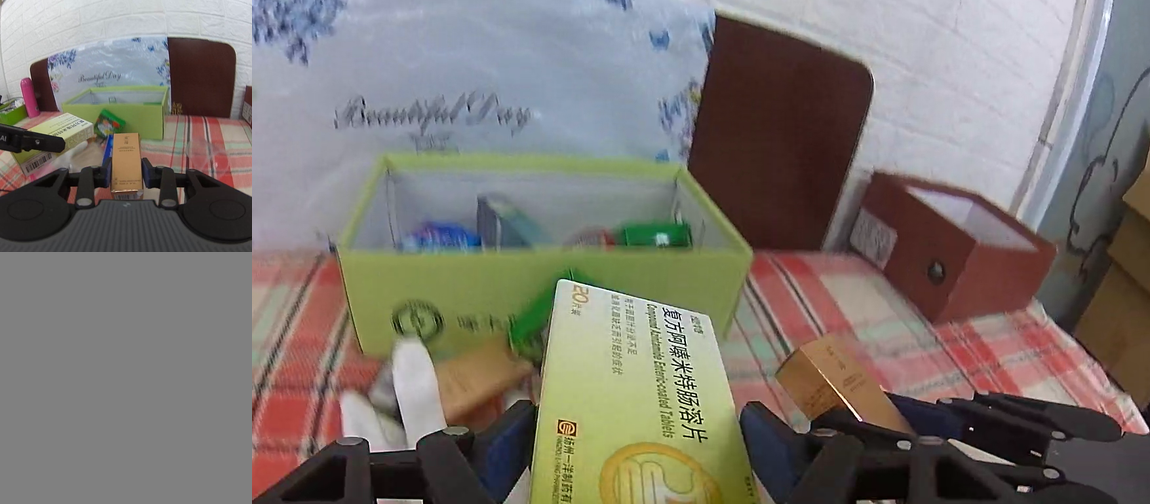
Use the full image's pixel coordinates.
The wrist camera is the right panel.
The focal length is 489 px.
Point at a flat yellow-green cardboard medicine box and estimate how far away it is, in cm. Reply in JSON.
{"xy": [639, 425], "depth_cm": 12.8}
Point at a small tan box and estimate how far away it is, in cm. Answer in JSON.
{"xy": [475, 381], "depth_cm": 27.2}
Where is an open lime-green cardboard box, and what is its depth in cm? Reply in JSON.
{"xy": [540, 280], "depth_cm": 29.9}
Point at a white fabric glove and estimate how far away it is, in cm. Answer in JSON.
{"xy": [409, 392], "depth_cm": 23.9}
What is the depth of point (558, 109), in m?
0.39
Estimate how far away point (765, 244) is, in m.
0.55
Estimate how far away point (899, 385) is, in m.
0.39
